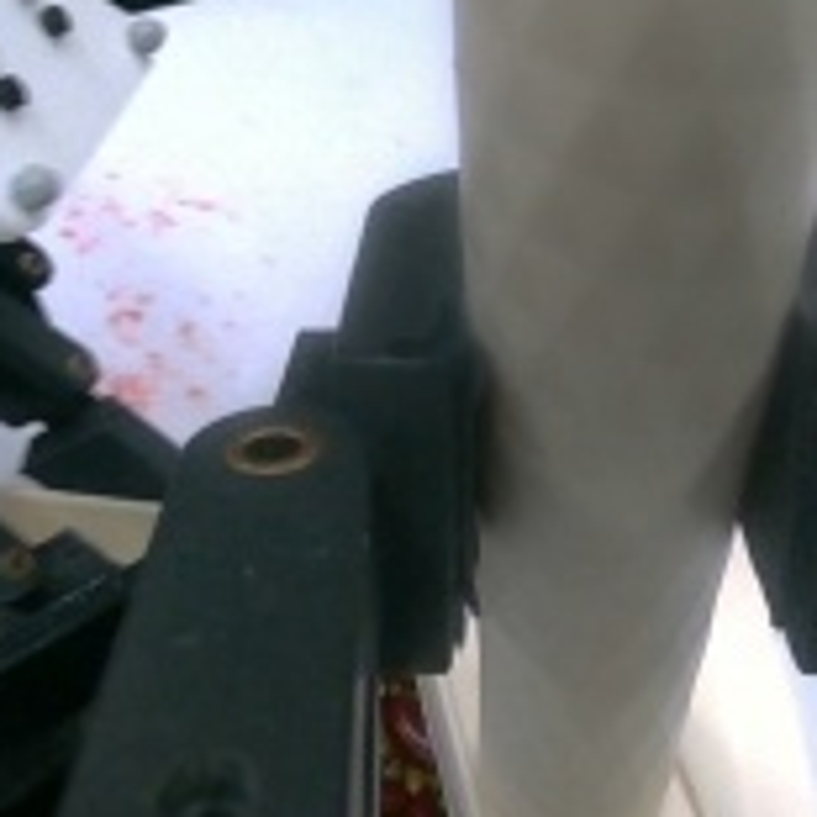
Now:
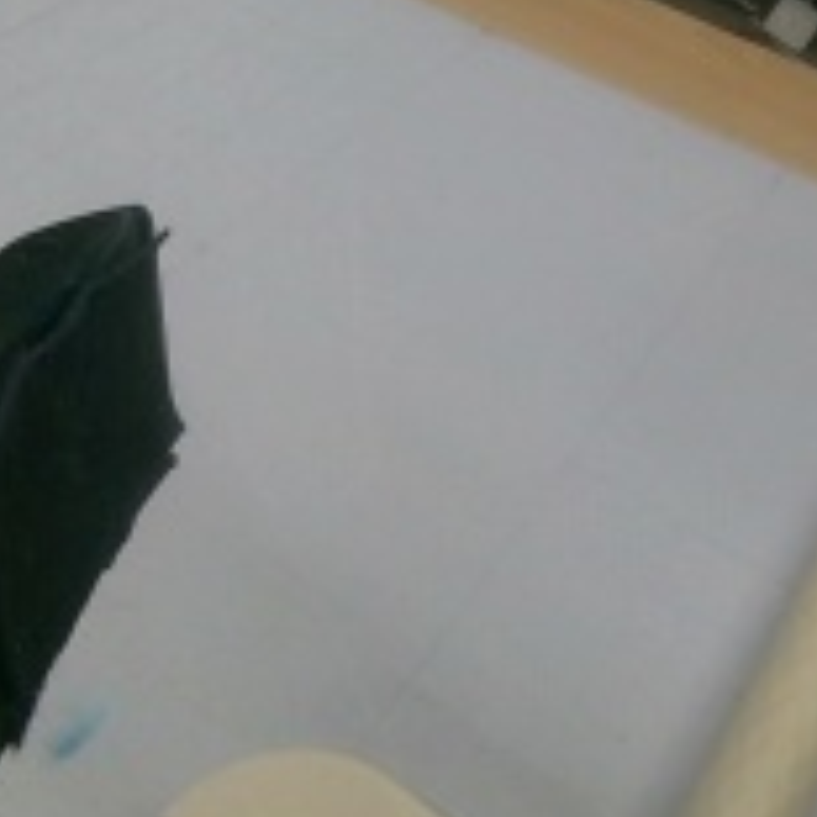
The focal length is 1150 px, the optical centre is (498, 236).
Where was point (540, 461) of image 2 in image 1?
out of view
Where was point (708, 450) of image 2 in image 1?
out of view
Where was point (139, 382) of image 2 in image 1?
on the gripper
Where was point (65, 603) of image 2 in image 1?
on the gripper
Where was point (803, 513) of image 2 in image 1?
out of view
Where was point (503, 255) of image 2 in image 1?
out of view
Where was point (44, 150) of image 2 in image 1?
out of view
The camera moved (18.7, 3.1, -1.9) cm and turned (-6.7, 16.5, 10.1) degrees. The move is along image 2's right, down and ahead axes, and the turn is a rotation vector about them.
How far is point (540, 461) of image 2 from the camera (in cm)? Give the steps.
Same point in image 1: out of view, so can't triangulate
Estimated depth: about 28.5 cm
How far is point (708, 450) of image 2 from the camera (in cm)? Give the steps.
Same point in image 1: out of view, so can't triangulate
Estimated depth: about 29.5 cm
